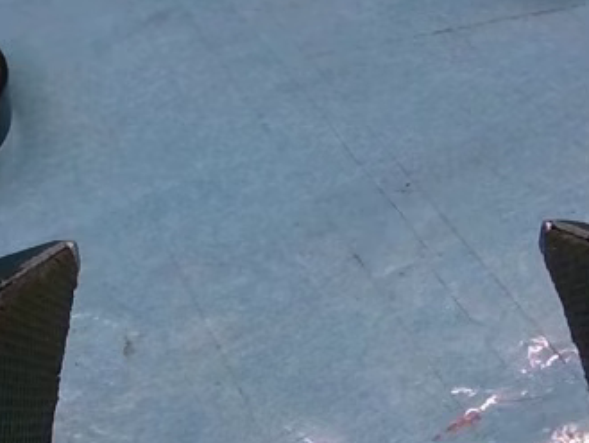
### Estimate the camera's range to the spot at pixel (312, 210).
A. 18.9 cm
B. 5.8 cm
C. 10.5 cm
A

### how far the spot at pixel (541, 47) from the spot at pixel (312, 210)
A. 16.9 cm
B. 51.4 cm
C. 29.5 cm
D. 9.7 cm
D

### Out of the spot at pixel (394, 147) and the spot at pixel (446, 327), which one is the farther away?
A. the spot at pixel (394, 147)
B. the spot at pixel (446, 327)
A

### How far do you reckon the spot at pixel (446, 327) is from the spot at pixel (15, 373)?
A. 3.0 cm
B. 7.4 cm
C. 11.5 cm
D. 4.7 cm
C

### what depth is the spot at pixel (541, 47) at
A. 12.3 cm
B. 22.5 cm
B

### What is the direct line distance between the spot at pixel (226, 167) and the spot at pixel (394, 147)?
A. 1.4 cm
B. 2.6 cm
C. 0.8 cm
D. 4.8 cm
D

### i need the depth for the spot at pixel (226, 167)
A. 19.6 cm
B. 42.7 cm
A

